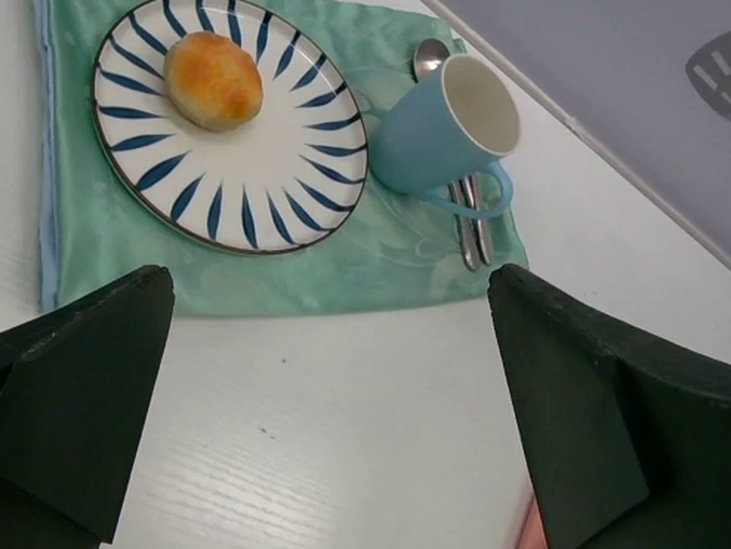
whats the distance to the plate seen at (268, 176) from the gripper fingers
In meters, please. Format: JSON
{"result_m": 0.258}
